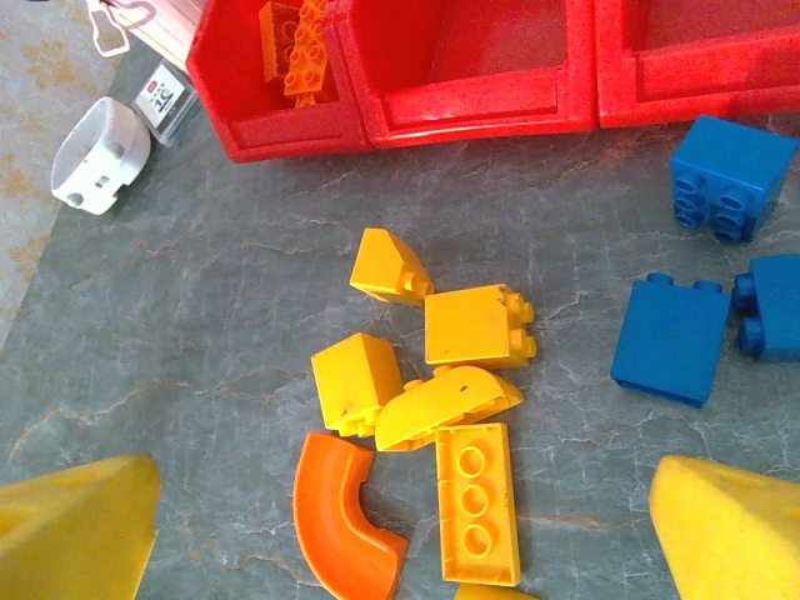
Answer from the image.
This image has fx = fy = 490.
Question: Horizontal direction for moving the blue brick at <729, 165> to the orange curved lego at <354, 556>? (left/right)
Answer: Left.

Question: Which vertical direction in the image is the orange curved lego at <354, 556> from the blue brick at <729, 165>? Answer up or down.
Answer: Down.

